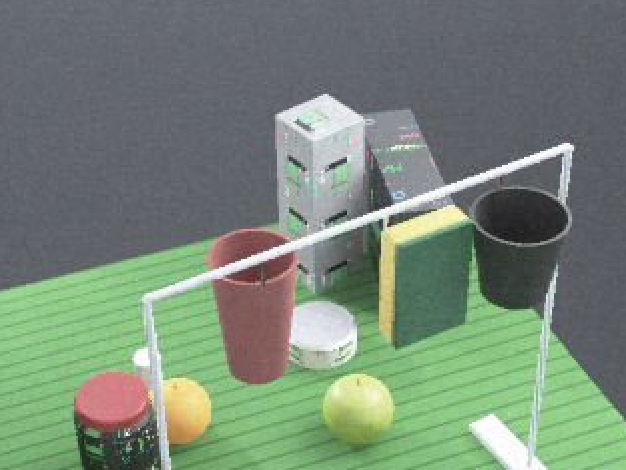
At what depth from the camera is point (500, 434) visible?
1.365m

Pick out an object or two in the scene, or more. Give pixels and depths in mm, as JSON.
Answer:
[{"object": "can", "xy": [322, 336], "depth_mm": 1454}, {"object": "cup", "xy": [518, 264], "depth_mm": 1032}, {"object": "jar", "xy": [117, 434], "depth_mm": 1255}]

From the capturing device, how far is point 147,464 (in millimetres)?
1298

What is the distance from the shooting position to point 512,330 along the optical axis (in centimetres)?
151.2

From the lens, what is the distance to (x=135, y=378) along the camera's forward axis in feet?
4.240

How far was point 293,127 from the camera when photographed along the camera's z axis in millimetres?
1457

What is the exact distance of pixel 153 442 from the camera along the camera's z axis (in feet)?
4.256

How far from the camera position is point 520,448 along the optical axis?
134.9 cm

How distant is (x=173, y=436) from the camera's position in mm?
1341
